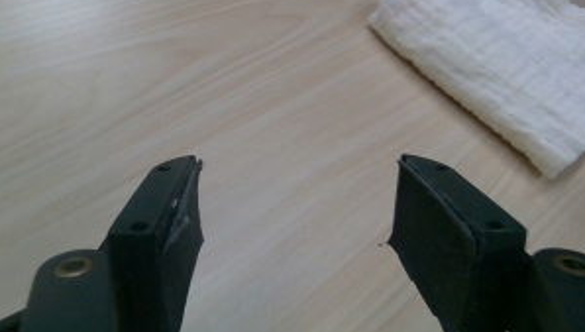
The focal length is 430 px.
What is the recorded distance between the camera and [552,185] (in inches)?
9.83

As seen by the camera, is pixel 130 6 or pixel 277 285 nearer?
pixel 277 285

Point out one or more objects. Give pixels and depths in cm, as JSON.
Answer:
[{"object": "cloth", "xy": [515, 59], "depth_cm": 27.0}]

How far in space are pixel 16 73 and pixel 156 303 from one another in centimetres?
17.7

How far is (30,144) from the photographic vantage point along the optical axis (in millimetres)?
175

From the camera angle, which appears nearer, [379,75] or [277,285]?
[277,285]

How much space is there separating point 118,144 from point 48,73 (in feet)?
0.179

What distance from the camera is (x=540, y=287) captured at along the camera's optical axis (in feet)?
0.213

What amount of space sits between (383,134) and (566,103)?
0.117 m

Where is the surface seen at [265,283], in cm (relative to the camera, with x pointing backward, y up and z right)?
(-17.2, -4.7, -1.1)

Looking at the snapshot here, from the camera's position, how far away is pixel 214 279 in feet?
0.547

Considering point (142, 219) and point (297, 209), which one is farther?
point (297, 209)

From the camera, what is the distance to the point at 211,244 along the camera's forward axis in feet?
0.571

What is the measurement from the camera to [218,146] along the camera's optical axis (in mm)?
202

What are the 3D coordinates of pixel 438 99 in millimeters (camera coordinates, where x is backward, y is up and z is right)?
(-266, 41, 88)

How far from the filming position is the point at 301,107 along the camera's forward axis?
0.231 m

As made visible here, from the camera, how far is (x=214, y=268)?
16.9 cm

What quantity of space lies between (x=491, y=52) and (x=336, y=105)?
0.354 feet
